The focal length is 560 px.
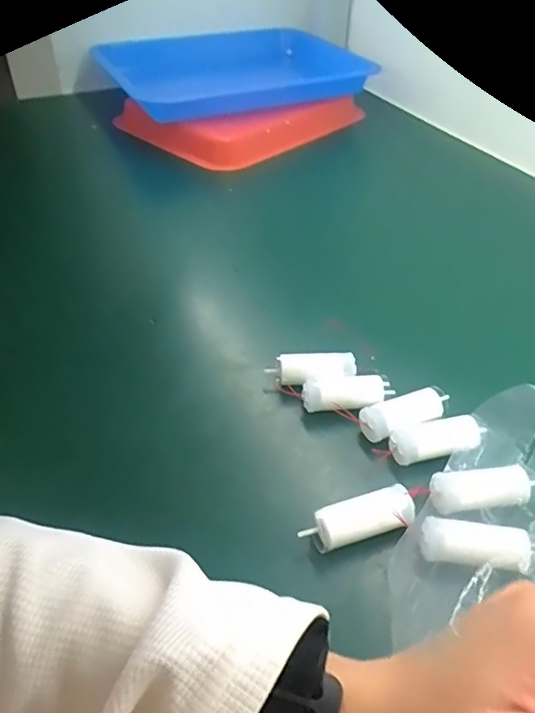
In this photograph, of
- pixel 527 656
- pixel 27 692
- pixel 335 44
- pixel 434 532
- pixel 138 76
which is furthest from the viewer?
pixel 335 44

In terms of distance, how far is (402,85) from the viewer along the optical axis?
0.954m

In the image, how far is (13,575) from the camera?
8.18 inches

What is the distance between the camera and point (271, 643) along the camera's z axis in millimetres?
174

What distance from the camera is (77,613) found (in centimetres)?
19.7

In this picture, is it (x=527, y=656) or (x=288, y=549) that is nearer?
(x=527, y=656)

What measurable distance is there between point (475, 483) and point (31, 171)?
77.9 centimetres

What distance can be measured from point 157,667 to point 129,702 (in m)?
0.015

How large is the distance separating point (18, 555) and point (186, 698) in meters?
0.089

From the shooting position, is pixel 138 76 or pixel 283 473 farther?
pixel 138 76

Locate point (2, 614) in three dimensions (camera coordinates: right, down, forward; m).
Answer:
(-0.094, 0.092, 0.199)

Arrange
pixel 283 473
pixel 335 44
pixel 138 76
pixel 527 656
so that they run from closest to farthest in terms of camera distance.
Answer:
pixel 527 656, pixel 283 473, pixel 138 76, pixel 335 44

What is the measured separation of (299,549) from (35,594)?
0.436ft

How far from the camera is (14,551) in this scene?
214mm

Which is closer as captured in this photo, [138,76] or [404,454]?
[404,454]

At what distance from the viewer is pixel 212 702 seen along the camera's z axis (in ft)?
0.533

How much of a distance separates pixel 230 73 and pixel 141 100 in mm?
193

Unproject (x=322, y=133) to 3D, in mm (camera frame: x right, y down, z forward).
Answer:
(70, -288, 724)

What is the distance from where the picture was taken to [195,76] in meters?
0.790

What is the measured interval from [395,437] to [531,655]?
17.7 centimetres

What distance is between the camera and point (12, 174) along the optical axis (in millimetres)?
795

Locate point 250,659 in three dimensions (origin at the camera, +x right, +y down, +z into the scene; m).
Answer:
(-0.005, 0.091, 0.168)

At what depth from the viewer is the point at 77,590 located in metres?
0.203
